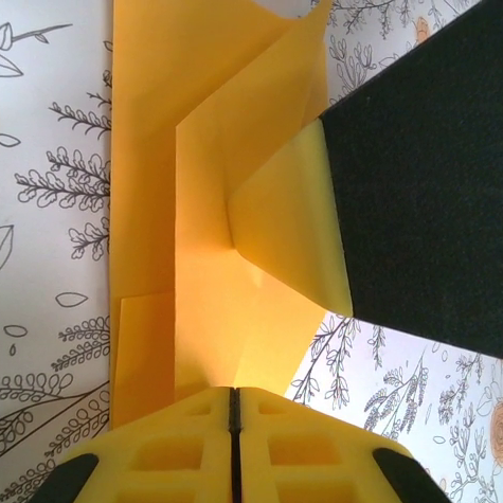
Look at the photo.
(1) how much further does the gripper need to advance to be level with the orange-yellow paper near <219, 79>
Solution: 7cm forward.
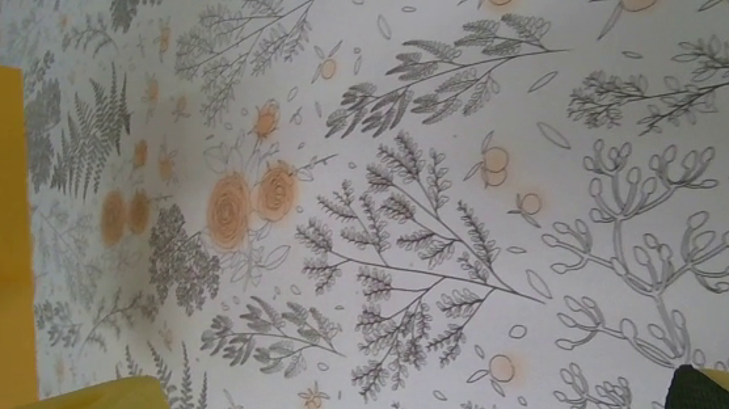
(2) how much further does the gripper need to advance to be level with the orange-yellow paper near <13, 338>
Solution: 12cm forward.
